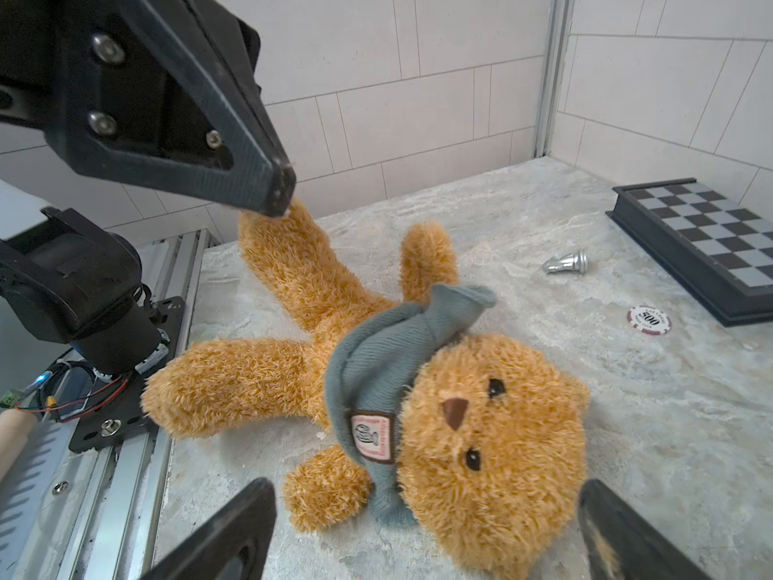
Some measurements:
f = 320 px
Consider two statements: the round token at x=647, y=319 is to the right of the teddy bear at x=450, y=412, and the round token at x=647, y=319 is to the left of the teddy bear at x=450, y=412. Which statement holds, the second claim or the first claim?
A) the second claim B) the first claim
B) the first claim

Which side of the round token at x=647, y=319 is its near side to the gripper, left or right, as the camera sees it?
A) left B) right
A) left

